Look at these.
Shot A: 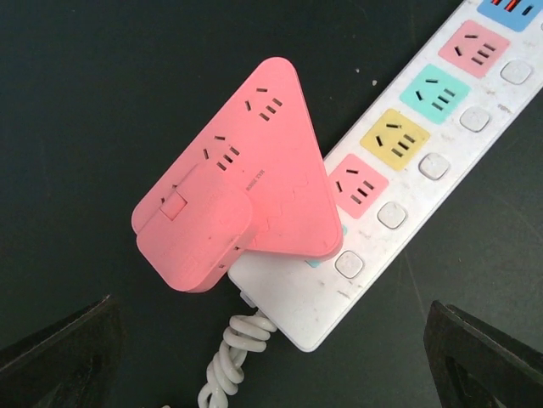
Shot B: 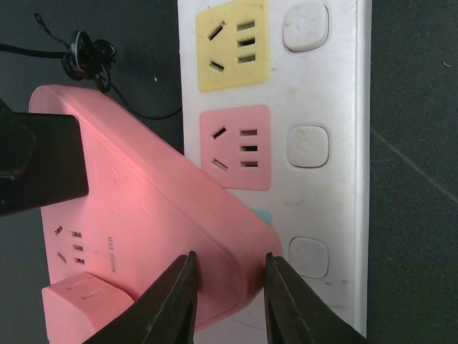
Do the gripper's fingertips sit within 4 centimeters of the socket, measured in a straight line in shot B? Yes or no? No.
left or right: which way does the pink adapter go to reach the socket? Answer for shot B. right
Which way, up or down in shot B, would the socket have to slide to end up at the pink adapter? down
